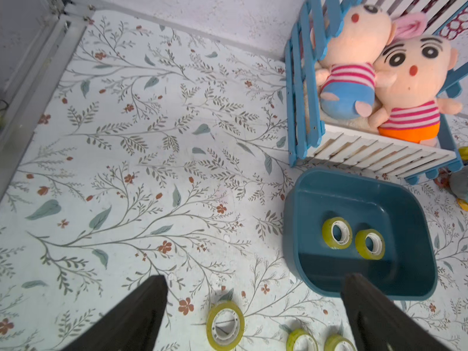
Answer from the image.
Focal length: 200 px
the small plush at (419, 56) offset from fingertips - right by 10 in / up by 4 in / forward by 11 in
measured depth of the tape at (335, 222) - 13 in
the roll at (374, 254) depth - 13 in
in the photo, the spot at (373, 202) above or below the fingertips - above
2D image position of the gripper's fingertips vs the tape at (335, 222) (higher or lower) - lower
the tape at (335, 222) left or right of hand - right
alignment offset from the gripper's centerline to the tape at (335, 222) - right by 5 in / down by 5 in
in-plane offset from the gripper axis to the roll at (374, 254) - right by 8 in / down by 7 in
